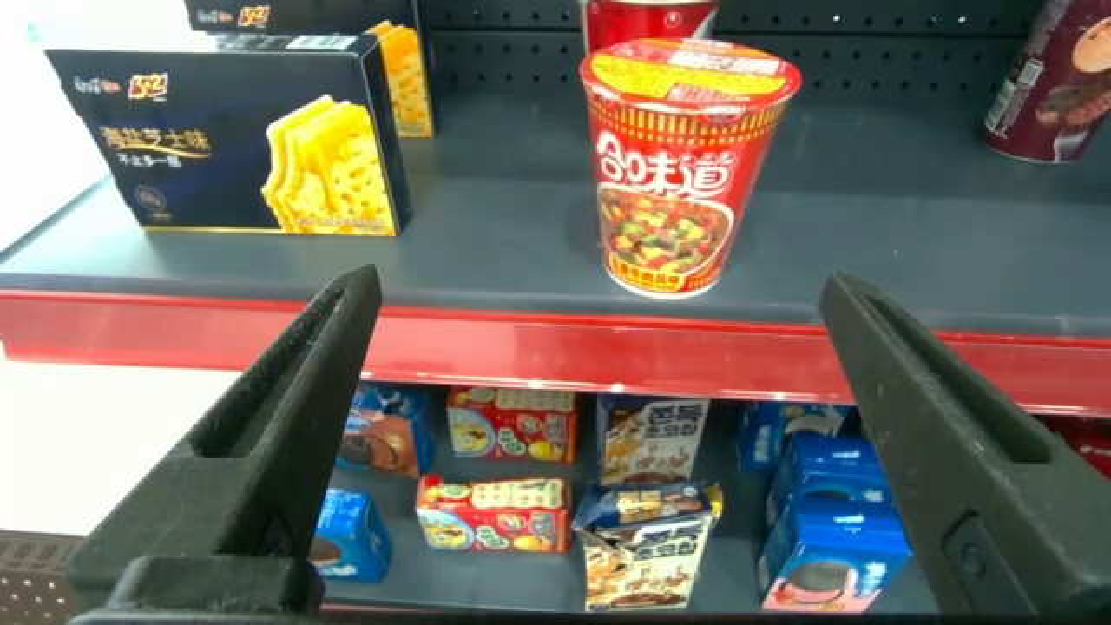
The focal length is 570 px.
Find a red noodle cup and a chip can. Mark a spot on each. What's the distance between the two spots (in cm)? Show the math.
Red noodle cup: at (688, 96), depth ≈ 22.7 cm
Chip can: at (1047, 113), depth ≈ 38.9 cm
Difference in the image plane ≈ 29.2 cm
Depth difference = 38.9 - 22.7 = 16.2 cm
Total distance = sqrt(difference in the image plane^2 + depth difference^2) = sqrt(29.2^2 + 16.2^2) = 33.4 cm
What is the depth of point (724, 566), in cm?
58.5
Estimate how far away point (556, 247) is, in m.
0.321
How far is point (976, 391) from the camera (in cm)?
9.0
